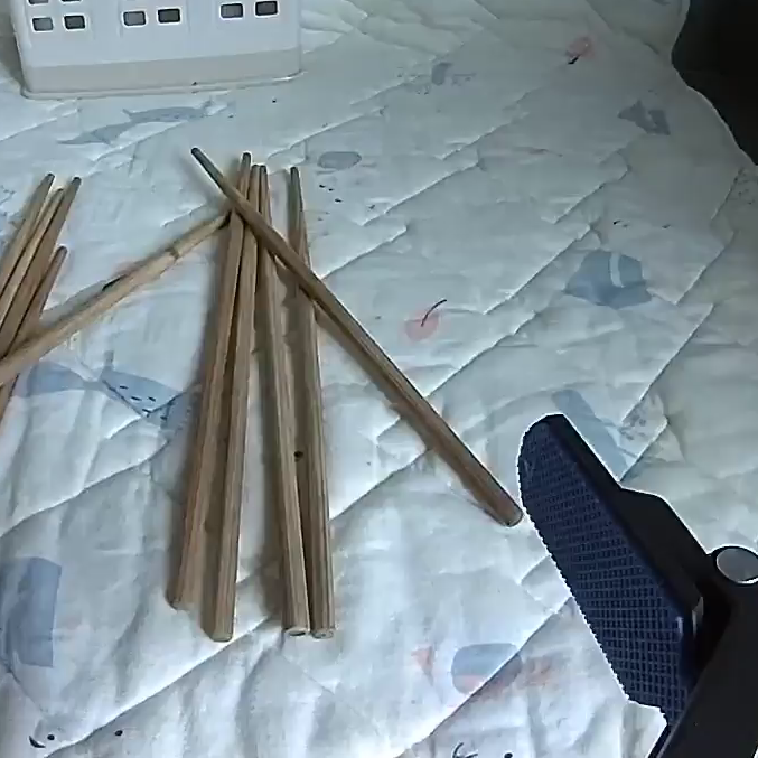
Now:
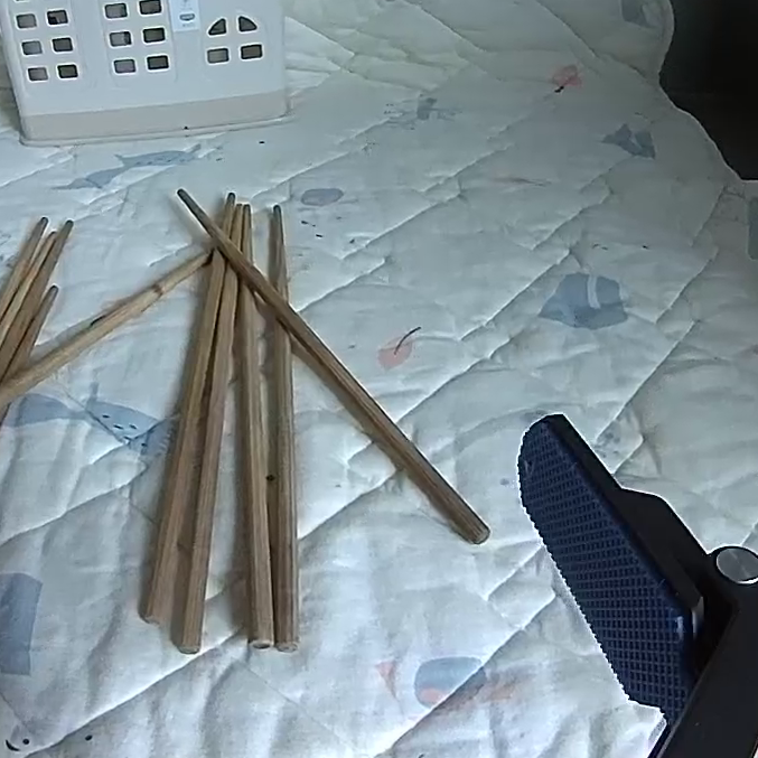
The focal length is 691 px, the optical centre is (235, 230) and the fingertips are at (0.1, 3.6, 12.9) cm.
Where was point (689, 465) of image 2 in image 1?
[713, 449]
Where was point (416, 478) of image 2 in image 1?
[446, 456]
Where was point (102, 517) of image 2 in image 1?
[123, 496]
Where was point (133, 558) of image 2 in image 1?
[158, 539]
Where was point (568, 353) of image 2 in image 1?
[593, 332]
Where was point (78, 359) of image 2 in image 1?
[92, 326]
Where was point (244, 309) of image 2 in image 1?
[265, 275]
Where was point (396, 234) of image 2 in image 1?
[417, 201]
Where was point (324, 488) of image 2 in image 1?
[354, 466]
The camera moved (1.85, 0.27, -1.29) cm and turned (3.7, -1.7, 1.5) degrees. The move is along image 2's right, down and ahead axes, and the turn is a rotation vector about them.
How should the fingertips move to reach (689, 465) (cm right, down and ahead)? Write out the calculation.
Same point in image 1: (713, 449)
Lens distortion: too large to triangulate
Estimated depth ≈ 20.9 cm
Right of the camera ≈ 17.2 cm
Down from the camera ≈ 8.9 cm
From the fingertips = (right, down, depth) - fingertips = (17.2, 8.9, 20.9) - (0.1, 3.6, 12.9) = (17.1, 5.3, 8.0) cm
Between the fingers? no
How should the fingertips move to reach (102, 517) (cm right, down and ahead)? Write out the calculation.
Same point in image 1: (123, 496)
Lens distortion: too large to triangulate
Estimated depth ≈ 22.9 cm
Right of the camera ≈ -4.8 cm
Down from the camera ≈ 10.3 cm
From the fingertips = (right, down, depth) - fingertips = (-4.8, 10.3, 22.9) - (0.1, 3.6, 12.9) = (-4.9, 6.7, 10.0) cm
Between the fingers? no
